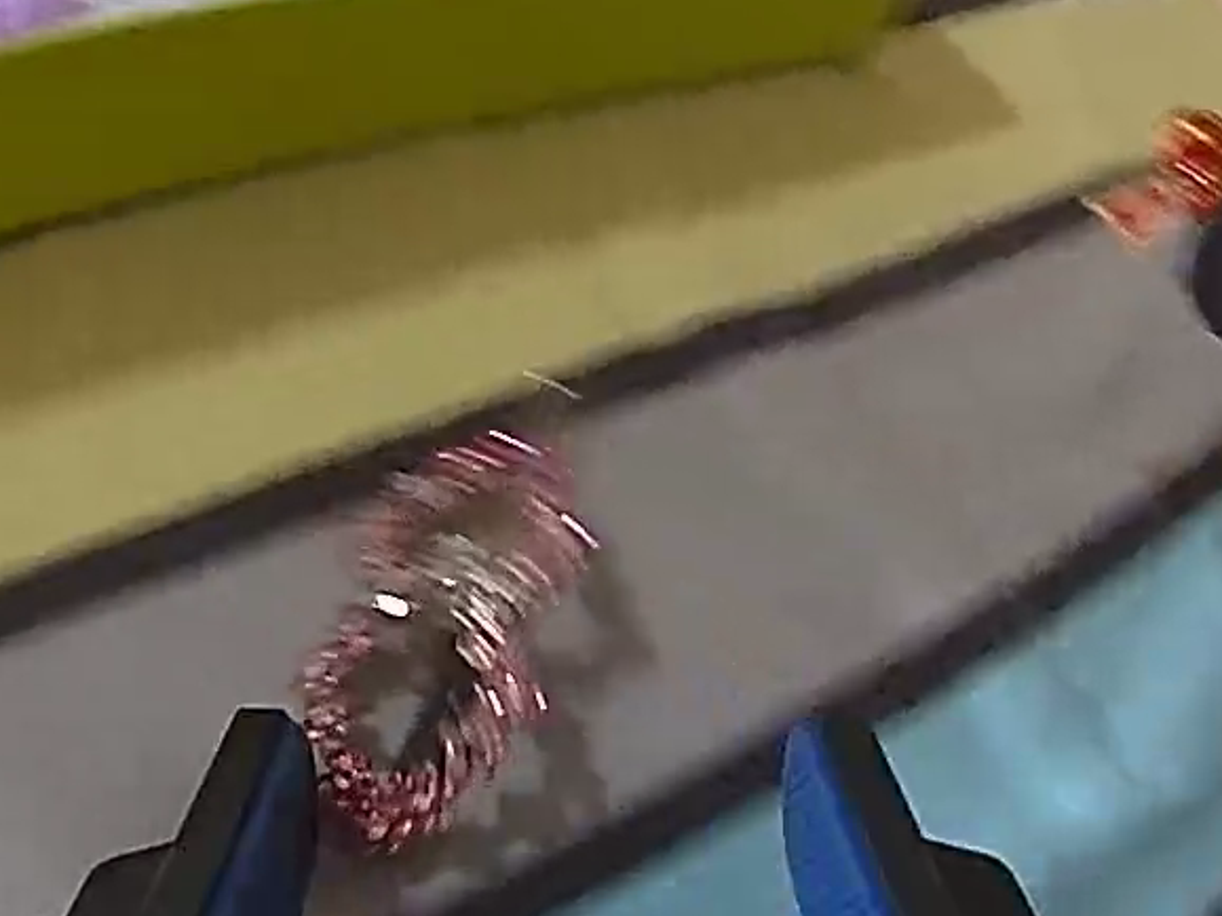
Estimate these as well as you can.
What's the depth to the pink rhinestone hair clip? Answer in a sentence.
I'd estimate 14.5 centimetres.

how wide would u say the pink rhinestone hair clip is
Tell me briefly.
Best guess: 2.1 centimetres.

